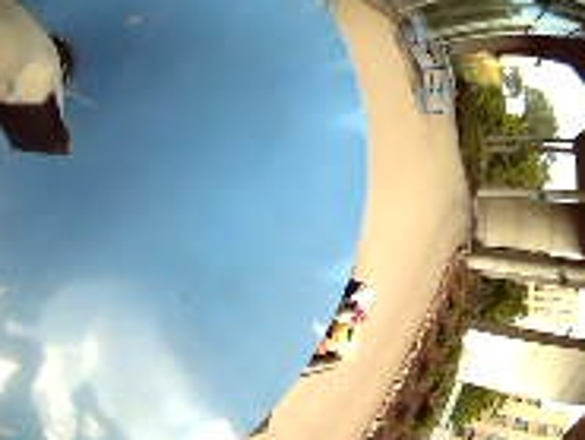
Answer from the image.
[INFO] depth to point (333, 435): 87.8in
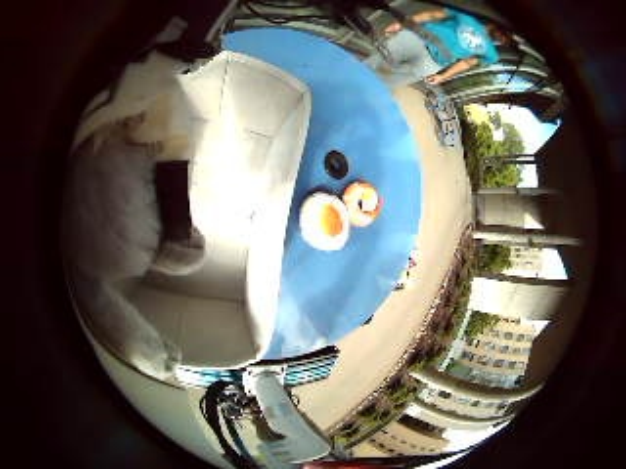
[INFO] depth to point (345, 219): 11.8in
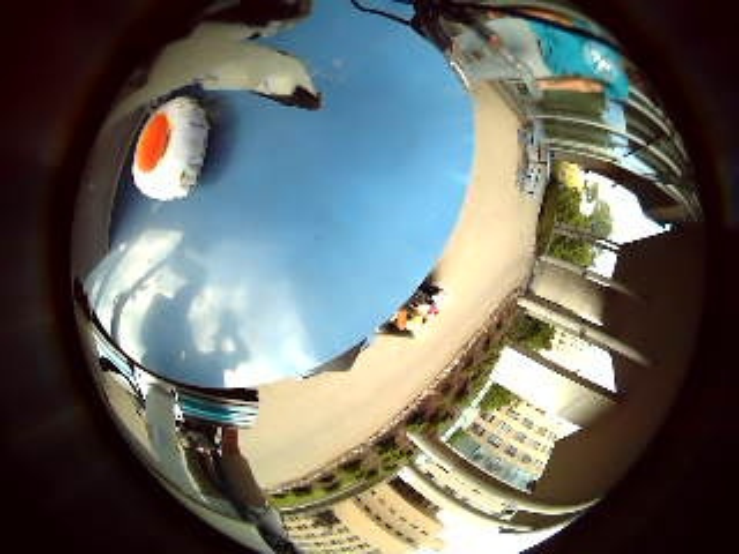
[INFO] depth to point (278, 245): 8.6in
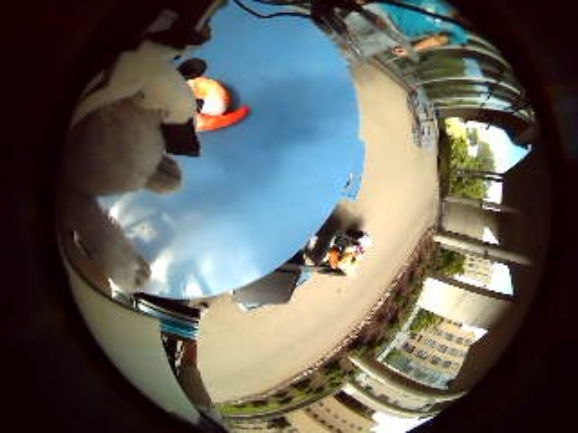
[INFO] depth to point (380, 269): 99.5in
